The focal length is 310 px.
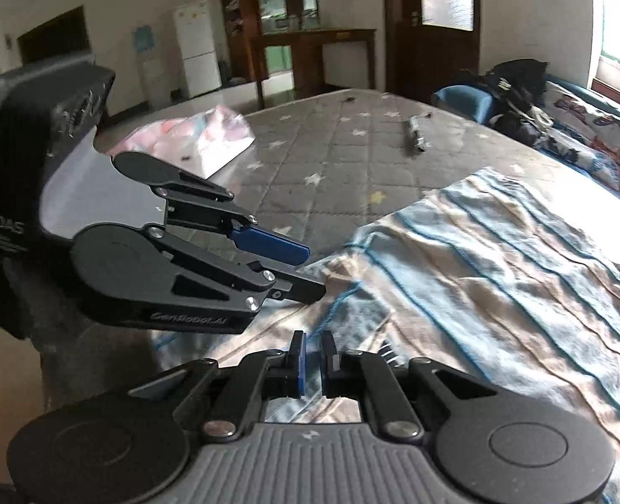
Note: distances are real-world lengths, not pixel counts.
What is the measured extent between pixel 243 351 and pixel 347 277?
0.279 ft

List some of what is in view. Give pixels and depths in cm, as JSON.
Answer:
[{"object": "pink-and-white plastic bag", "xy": [189, 139], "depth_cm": 34.4}]

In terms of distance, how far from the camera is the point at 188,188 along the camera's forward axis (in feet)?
0.618

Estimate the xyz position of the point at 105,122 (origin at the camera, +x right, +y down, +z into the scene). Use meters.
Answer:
(-2.975, -1.912, 3.503)

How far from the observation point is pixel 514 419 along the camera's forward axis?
4.9cm

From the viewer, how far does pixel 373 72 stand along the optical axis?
95.06 inches

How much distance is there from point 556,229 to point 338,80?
3068 millimetres

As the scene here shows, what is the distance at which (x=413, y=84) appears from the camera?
7.465 feet

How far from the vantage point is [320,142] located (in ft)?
1.391

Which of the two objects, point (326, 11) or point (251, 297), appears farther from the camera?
point (326, 11)

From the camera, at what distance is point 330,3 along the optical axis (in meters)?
2.275

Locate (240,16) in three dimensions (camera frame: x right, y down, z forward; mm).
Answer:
(-1033, -3491, 3523)

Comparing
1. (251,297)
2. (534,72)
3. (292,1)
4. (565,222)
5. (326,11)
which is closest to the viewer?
(251,297)

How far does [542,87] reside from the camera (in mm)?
1188

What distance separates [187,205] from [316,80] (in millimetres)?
3314

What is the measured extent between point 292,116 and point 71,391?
0.526 metres

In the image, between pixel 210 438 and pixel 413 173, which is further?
pixel 413 173

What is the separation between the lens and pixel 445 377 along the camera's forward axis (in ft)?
0.248
